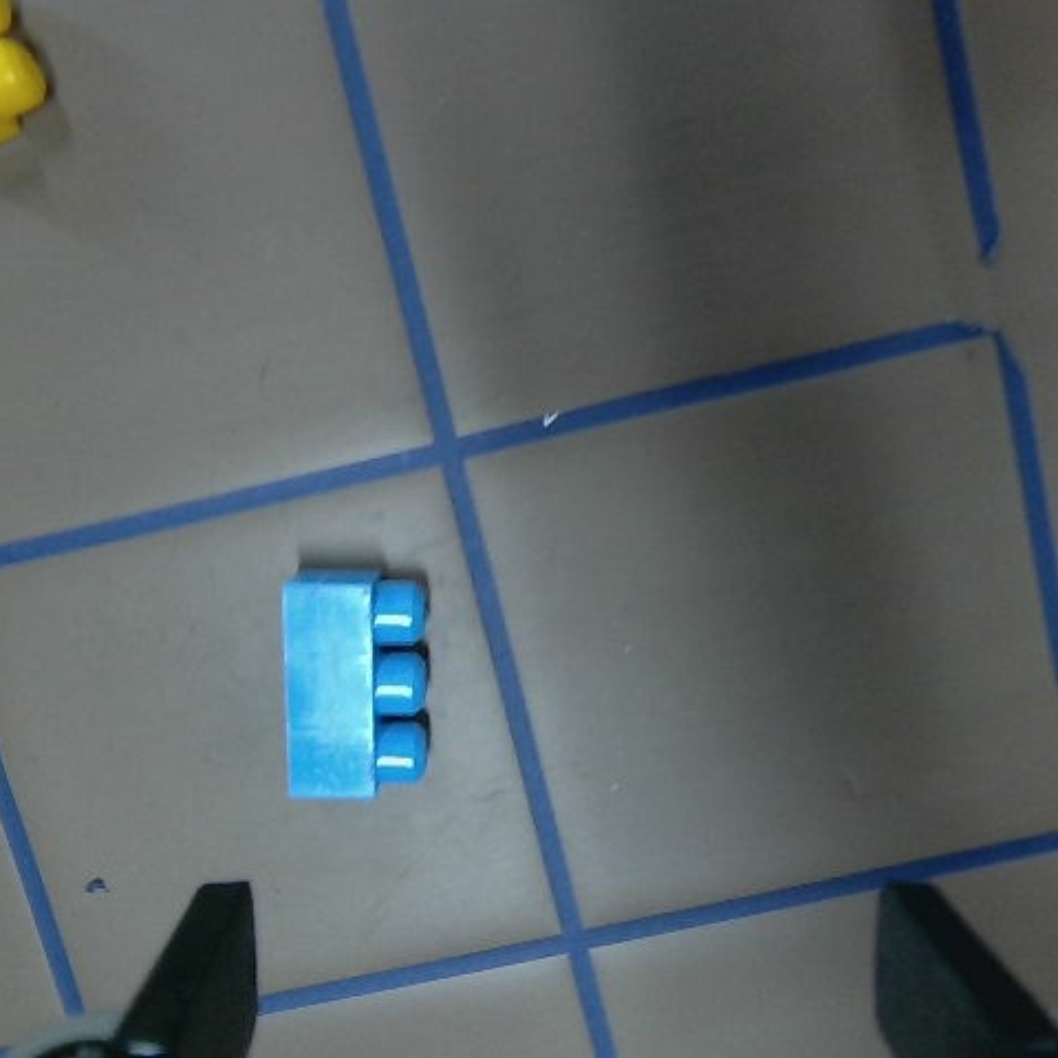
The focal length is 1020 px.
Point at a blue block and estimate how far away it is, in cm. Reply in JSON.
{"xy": [351, 622], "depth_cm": 42.3}
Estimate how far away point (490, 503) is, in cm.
44.6
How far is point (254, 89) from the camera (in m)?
0.423
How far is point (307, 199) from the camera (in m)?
0.429
